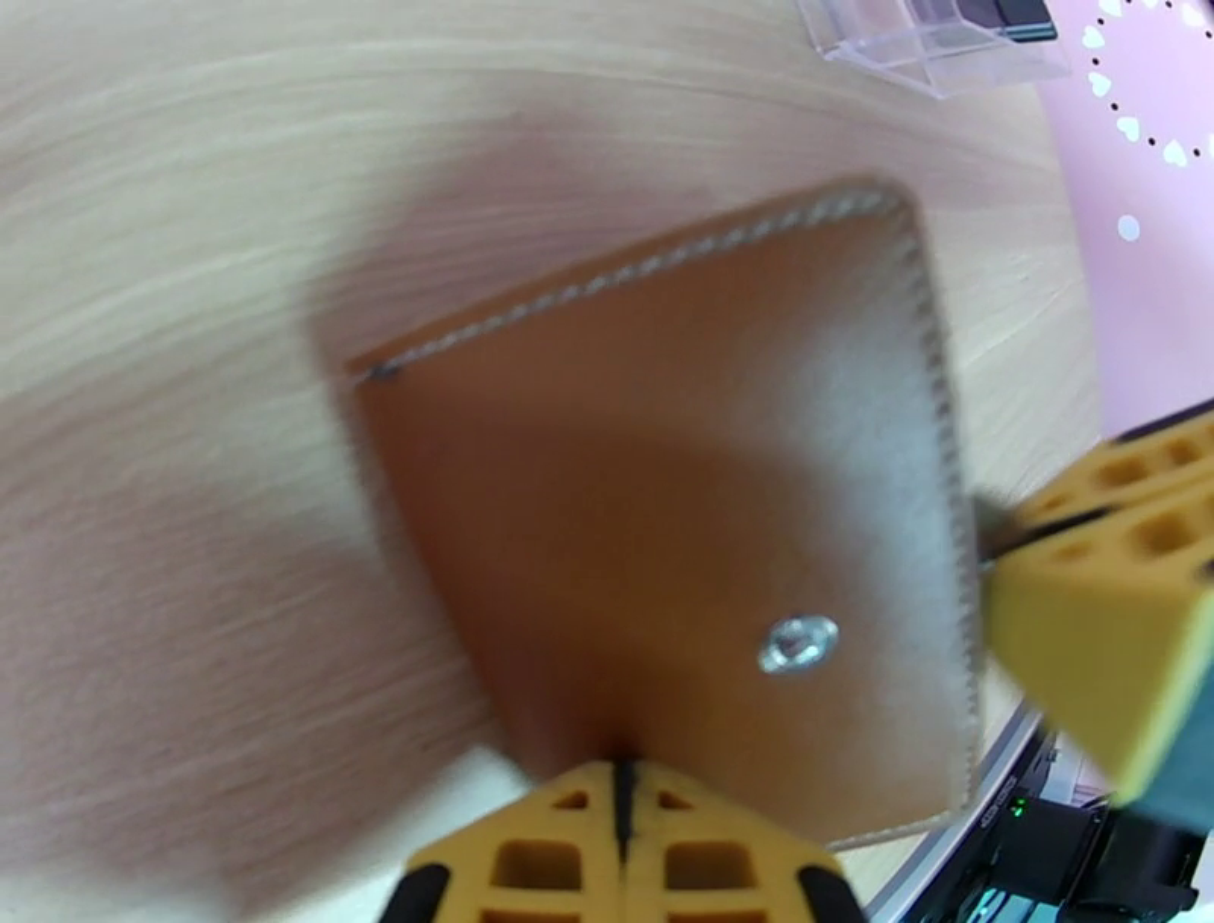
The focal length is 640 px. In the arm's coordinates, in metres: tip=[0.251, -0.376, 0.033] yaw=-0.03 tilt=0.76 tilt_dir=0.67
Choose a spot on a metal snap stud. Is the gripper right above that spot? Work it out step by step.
Metal snap stud: pixel (797, 644)
Going straight down, the gripper lands at: (543, 735)
Gap right in the picture ≈ 0.010 m
Gap up in the picture ≈ 0.027 m
Picture right, in the arm's axes = (cos(yaw), sin(yaw)) = (cos(-0.03), sin(-0.03)) = (1.000, -0.030)
Picture up, in the arm's axes = (-sin(yaw), cos(yaw)) = (0.030, 1.000)
Move = gap right * picture right + gap up * picture up = 0.010 * (1.000, -0.030) + 0.027 * (0.030, 1.000) = (0.011, 0.027) m
New position = tip + move = (0.251, -0.376) + (0.011, 0.027) = (0.262, -0.349) m
Length of the move = sqrt(0.011^2 + 0.027^2) = 0.029 m
Lined up (within 0.02 m)? 0.029 >= 0.02, so no
